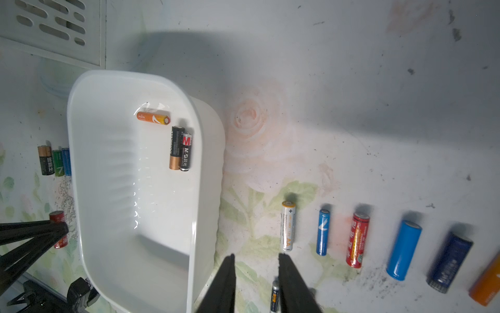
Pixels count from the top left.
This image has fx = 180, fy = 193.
(1) Which direction and how far sideways to align the fingertips with the red battery near (360, 218)? Roughly is fine. Don't use digits.
Solution: right ten centimetres
(2) distance from fingertips to the black-and-copper battery near (44, 149)? Roughly is fine. Don't use digits.
Solution: forty-four centimetres
(3) What is the projected distance from the fingertips to the blue battery near (410, 230) along the approach direction? Roughly is fine. Don't use digits.
Solution: five centimetres
(4) Do you need to move left to be aligned with the blue battery near (410, 230)?
Solution: no
(5) how much further forward from the gripper tips to the red battery near (360, 218)
Roughly is fine. Don't use digits.
Solution: six centimetres
